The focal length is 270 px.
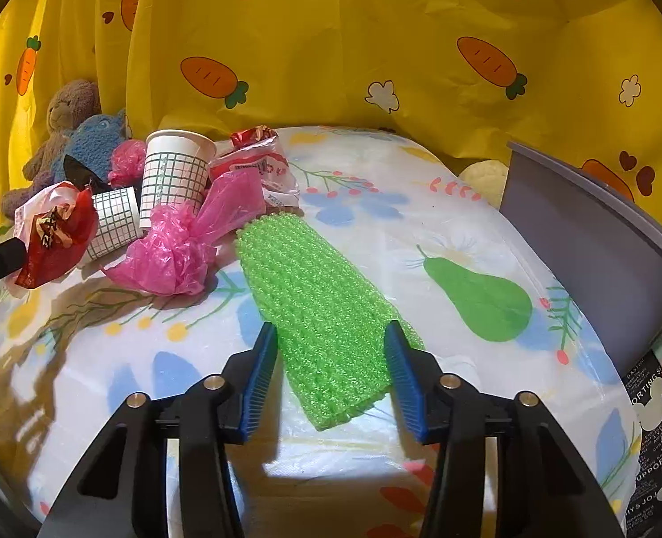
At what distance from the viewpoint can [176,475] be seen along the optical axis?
0.249ft

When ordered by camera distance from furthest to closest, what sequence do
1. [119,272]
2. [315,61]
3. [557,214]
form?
[315,61], [557,214], [119,272]

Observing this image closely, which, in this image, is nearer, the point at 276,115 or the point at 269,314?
the point at 269,314

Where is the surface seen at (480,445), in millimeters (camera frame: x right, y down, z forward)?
(37, 44, 50)

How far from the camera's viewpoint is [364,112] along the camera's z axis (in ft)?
1.38

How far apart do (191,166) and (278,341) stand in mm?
153

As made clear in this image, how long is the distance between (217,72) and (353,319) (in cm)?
56.0

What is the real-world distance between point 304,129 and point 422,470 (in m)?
0.49

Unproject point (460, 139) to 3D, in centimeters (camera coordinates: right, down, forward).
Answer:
(25.7, -25.5, 45.7)

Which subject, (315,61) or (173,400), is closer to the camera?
(173,400)

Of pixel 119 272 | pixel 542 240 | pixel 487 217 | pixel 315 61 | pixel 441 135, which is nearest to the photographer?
pixel 119 272

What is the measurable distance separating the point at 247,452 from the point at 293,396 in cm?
3.3

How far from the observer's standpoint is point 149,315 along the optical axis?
145 mm

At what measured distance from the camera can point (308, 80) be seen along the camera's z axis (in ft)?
1.27

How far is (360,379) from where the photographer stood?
11.0cm

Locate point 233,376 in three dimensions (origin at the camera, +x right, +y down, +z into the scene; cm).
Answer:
(-3.2, 3.6, 8.2)

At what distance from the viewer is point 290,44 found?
33.8 cm

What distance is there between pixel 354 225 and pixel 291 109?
355 mm

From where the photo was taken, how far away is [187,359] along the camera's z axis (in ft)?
0.41

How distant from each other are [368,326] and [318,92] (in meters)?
0.43

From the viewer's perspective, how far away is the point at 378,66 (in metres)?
0.35

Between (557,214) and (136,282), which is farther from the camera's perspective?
(557,214)

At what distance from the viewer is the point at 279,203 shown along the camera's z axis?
21.5 centimetres
